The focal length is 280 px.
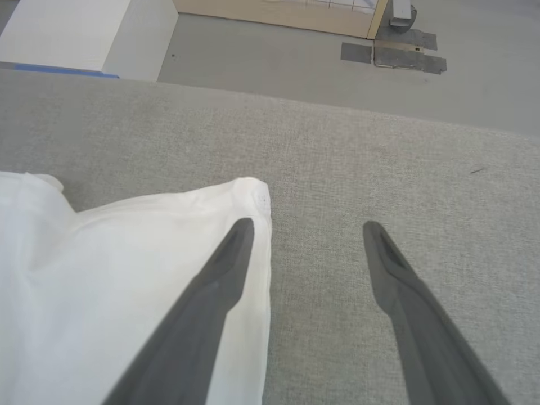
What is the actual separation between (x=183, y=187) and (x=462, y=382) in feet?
0.552

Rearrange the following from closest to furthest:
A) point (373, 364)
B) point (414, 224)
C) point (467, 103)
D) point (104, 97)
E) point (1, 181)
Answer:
point (373, 364) < point (414, 224) < point (1, 181) < point (104, 97) < point (467, 103)

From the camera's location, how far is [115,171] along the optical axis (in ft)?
0.624

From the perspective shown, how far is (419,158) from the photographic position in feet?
0.613

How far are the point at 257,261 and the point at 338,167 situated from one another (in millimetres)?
82

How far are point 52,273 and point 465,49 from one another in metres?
0.826

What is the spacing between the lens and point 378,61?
601 mm

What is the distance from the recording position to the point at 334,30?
2.037 ft

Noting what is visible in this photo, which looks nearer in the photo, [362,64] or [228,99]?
[228,99]

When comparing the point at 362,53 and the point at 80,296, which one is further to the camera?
the point at 362,53

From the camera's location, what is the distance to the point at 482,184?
0.176m

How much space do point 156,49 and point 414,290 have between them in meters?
0.710

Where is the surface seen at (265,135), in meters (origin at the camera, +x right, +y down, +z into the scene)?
(-0.002, -0.047, 0.198)

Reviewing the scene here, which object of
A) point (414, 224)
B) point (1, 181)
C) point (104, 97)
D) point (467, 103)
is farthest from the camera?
point (467, 103)

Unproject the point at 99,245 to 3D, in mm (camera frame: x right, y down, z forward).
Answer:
(-92, 24, 159)

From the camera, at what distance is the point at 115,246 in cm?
16.0

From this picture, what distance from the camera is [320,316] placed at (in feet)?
0.502

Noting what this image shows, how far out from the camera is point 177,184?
0.605 ft

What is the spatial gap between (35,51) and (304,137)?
58.1cm

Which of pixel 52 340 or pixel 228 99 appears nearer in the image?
pixel 52 340

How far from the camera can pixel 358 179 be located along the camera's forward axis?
0.592 feet

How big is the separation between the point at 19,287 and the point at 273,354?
13.6 cm

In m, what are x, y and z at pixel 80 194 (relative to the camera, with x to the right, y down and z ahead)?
(-0.119, -0.005, 0.185)
